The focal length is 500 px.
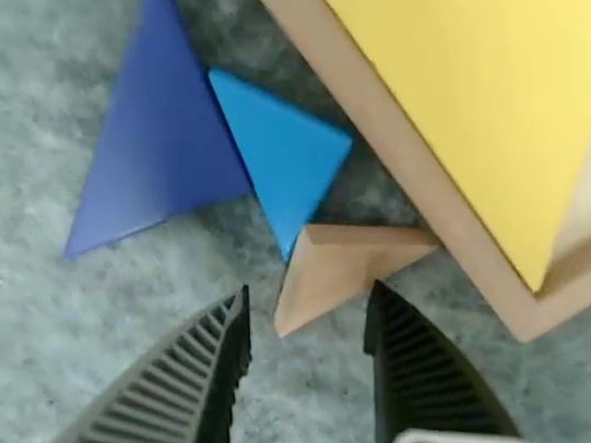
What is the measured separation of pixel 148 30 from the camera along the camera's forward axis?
0.305 ft

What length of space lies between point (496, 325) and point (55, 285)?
0.374 ft

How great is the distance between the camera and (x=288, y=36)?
102mm

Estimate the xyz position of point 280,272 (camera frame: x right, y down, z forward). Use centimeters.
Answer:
(-0.4, 1.3, 12.3)

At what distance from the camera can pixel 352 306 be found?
12.8cm

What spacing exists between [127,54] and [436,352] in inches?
3.22

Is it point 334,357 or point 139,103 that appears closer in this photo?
point 139,103

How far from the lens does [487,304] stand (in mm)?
130

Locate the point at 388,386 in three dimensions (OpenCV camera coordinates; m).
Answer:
(0.016, 0.029, 0.087)

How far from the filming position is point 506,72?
0.321 feet

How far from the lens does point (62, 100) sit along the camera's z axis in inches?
4.18

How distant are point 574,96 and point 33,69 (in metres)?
0.11

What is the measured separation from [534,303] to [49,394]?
5.05 inches

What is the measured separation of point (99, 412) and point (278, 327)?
51 millimetres

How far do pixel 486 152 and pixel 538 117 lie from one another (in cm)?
1.2

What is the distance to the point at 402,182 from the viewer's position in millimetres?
107

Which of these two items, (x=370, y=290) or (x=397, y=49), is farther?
(x=370, y=290)

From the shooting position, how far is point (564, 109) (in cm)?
10.1

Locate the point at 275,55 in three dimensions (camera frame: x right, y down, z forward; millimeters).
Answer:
(-4, -34, 103)

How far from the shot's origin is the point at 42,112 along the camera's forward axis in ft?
0.35
